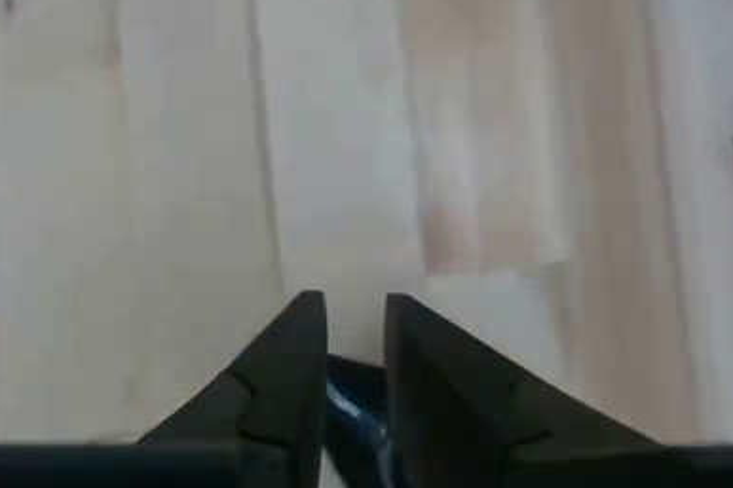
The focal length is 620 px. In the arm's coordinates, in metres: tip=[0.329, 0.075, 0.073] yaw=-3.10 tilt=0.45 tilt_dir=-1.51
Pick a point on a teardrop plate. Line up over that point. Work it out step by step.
Teardrop plate: at (352, 409)
Going straight down, the gripper lands at: (332, 299)
Offset right in the picture ≈ 0.005 m
Offset up in the picture ≈ -0.030 m
Picture right, in the arm's axes = (cos(yaw), sin(yaw)) = (cos(-3.10), sin(-3.10)) = (-0.999, -0.042)
Picture up, in the arm's axes = (-sin(yaw), cos(yaw)) = (0.042, -0.999)
Move = offset right × picture right + offset up × picture up = 0.005 × (-0.999, -0.042) + (-0.030) × (0.042, -0.999) = (-0.006, 0.030) m
New position = tip + move = (0.329, 0.075) + (-0.006, 0.030) = (0.323, 0.105) m
Distance to move = √((-0.006)² + 0.030²) = 0.031 m
Lined up before the move (within 0.02 m)? 0.031 ≥ 0.02, so no
